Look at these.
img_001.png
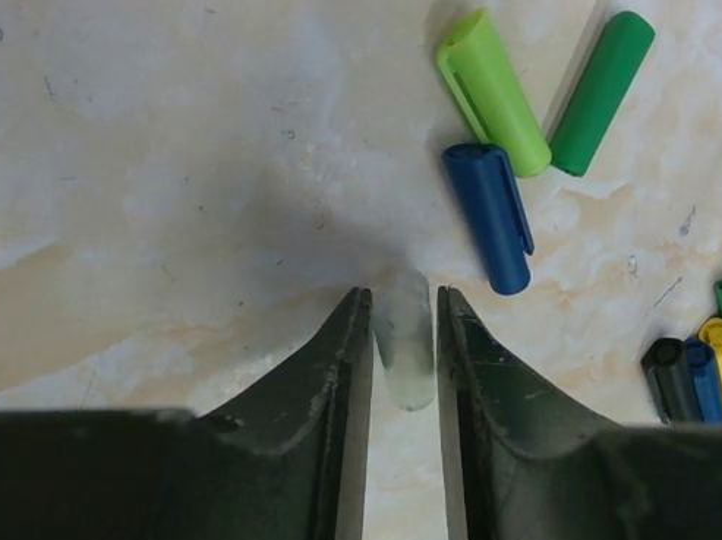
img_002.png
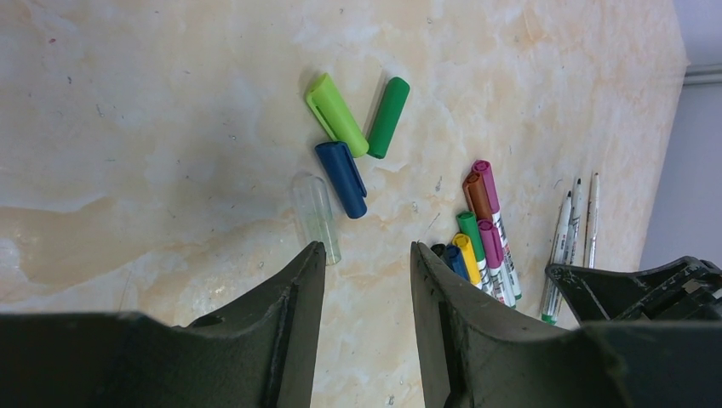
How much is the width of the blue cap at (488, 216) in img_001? I'd estimate 14 millimeters.
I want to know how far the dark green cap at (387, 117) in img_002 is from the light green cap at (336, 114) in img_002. Approximately 34 millimeters.
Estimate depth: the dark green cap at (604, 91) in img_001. Roughly 159 millimeters.
